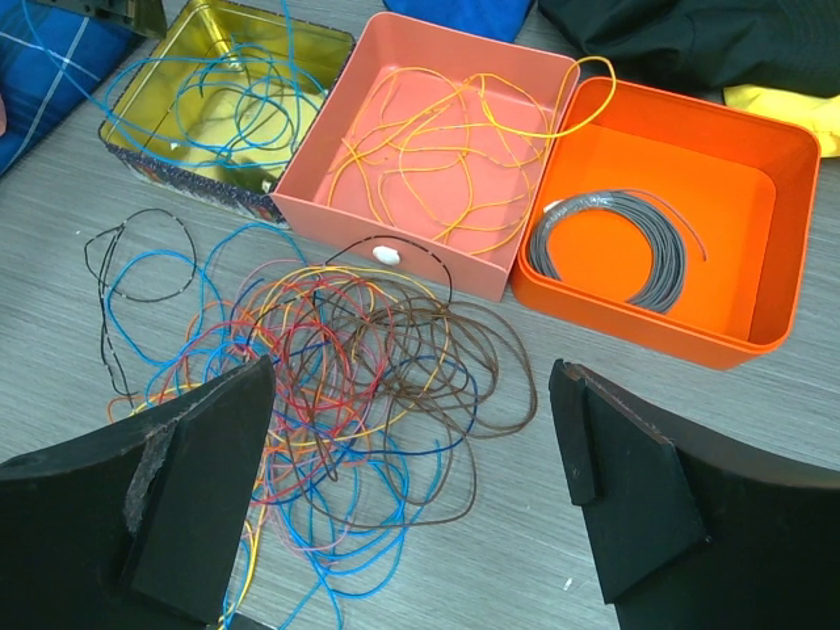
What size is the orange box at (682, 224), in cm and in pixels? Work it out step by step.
True size ≈ 19.6 cm
Endpoints: (543, 182), (803, 262)
Size in pixels = √((803 − 543)² + (262 − 182)²) = 272 px
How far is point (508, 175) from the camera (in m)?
0.443
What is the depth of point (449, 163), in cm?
45.0
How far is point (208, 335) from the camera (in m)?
0.412
